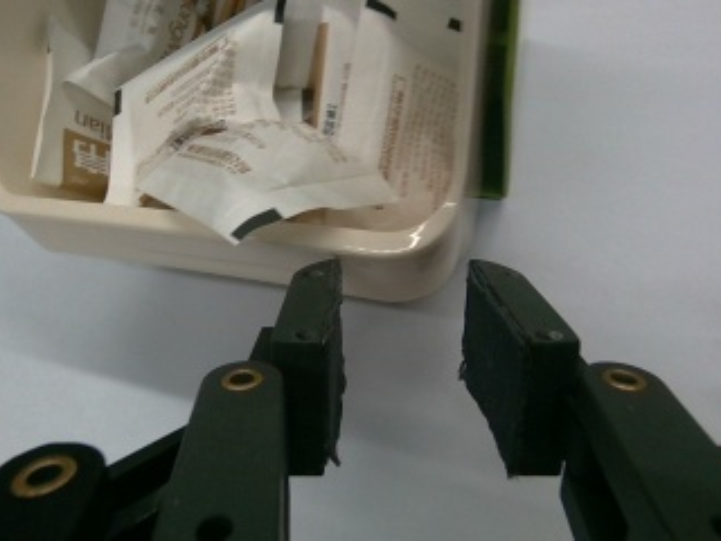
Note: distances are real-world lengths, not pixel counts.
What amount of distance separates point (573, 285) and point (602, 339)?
0.068 feet

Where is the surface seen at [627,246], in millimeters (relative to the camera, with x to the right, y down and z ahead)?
(90, -8, 164)

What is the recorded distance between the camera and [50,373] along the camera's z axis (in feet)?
0.57

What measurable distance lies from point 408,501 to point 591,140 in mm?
156

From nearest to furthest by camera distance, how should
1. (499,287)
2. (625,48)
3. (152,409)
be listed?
(499,287), (152,409), (625,48)

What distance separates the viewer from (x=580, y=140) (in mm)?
199

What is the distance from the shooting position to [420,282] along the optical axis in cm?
10.7

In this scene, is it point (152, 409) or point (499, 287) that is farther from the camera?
point (152, 409)

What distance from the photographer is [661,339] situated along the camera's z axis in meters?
0.14

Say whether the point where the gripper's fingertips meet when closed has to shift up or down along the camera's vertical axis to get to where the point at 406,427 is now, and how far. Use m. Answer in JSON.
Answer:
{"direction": "down", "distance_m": 0.038}

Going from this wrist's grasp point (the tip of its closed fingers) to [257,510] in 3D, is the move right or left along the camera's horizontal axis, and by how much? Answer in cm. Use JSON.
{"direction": "left", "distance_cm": 2.0}

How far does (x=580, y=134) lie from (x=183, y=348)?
0.18m

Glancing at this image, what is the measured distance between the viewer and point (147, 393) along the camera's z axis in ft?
0.53

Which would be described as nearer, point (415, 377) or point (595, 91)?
point (415, 377)

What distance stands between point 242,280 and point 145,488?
124 mm

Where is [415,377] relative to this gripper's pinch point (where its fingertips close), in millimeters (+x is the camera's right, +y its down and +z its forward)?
(7, 26, 37)

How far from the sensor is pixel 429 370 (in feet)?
0.49

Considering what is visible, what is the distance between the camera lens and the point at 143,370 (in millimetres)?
168

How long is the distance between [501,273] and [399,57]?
0.203 feet

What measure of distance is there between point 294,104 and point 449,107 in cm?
3.9

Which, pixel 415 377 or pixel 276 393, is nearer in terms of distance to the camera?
pixel 276 393

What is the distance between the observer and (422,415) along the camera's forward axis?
141 mm

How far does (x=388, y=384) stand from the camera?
14.9 cm

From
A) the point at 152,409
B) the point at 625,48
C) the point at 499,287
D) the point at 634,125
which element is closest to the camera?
the point at 499,287

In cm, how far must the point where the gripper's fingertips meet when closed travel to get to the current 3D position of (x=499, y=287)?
2.8

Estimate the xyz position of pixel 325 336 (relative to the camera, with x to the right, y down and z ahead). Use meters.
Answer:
(-0.005, 0.010, 0.073)

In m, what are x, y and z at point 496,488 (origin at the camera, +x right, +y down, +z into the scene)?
(0.035, 0.056, 0.126)
